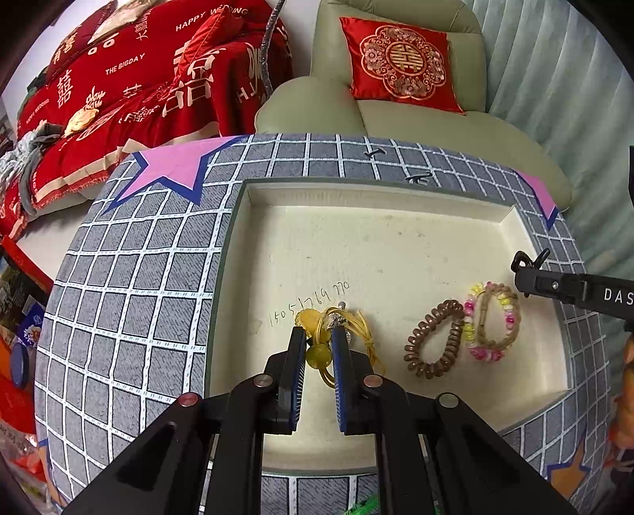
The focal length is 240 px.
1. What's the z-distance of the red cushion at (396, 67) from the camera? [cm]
55.6cm.
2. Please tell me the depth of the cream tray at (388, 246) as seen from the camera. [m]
0.204m.
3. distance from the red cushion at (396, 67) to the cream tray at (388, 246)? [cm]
74.7cm.
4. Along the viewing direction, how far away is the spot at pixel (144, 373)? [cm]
14.2cm.
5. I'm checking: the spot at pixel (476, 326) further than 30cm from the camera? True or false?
False.
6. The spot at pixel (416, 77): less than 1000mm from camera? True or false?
True.
